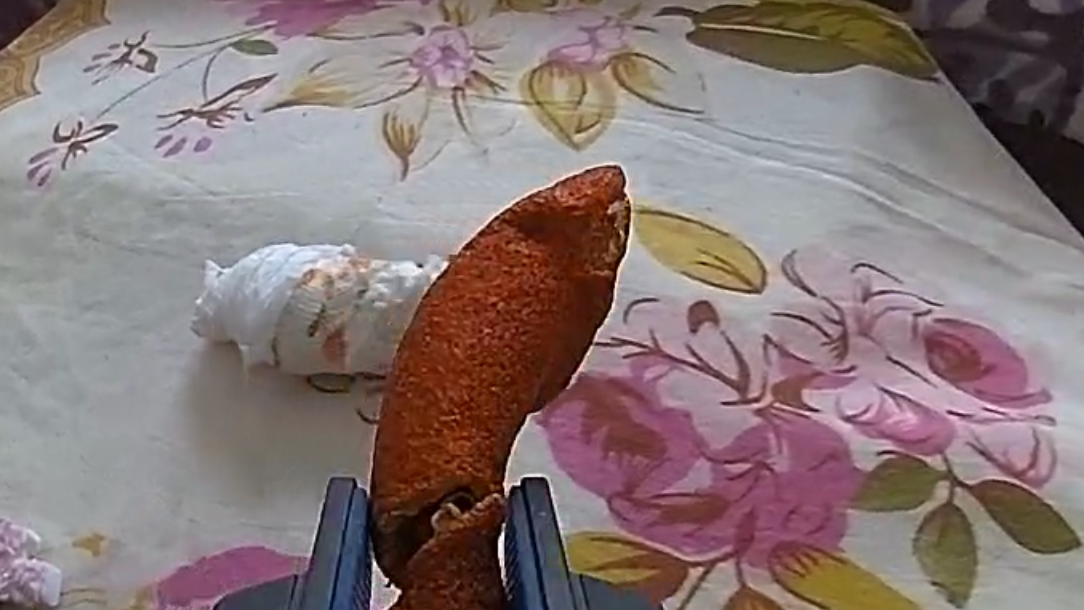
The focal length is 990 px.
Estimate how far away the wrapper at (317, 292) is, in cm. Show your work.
Actual span: about 4.1 cm
Edges: (305, 378), (324, 243)
Apparent span = sqrt((324 - 305)^2 + (378 - 243)^2) = 136 px
Depth = focal length * actual span / apparent span = 990 * 4.1 / 136 = 29.8 cm
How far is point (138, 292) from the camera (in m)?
0.344
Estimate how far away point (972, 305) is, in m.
0.274
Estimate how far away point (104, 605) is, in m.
0.267
